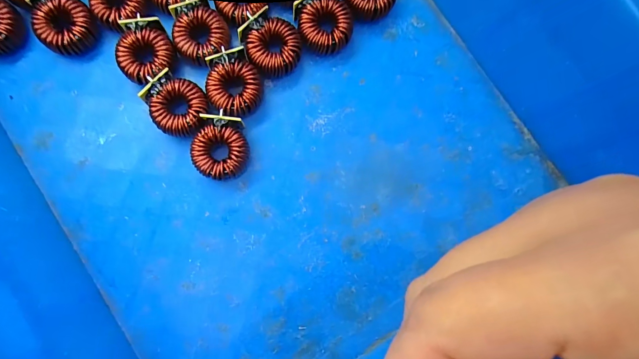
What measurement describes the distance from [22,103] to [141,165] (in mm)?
89

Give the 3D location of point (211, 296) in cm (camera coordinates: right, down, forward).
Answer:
(-7.1, 7.7, 20.6)

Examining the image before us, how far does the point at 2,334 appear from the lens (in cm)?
12.3

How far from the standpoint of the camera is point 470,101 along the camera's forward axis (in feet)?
0.792

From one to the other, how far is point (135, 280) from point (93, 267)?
0.091 feet

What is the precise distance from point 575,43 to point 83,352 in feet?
0.982

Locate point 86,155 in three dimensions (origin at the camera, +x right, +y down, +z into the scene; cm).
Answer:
(-15.8, -1.6, 21.1)

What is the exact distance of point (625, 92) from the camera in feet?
0.575

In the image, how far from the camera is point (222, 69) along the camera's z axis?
0.691 ft

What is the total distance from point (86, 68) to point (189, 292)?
0.170 metres

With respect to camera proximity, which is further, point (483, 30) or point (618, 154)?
point (483, 30)

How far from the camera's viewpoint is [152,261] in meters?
0.205

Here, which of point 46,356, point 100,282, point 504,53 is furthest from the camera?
point 504,53

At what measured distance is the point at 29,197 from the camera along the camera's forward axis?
185mm

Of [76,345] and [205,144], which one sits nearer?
[76,345]

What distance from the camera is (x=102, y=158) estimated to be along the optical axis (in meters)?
0.212

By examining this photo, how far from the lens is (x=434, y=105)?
0.239m

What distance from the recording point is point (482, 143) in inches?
9.34

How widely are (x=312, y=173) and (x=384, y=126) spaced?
0.061m

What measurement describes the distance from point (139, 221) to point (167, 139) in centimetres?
5.7

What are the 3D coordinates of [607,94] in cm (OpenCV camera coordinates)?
(14.9, -4.4, 18.3)

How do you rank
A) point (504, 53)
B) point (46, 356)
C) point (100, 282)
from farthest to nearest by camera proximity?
point (504, 53) > point (100, 282) > point (46, 356)
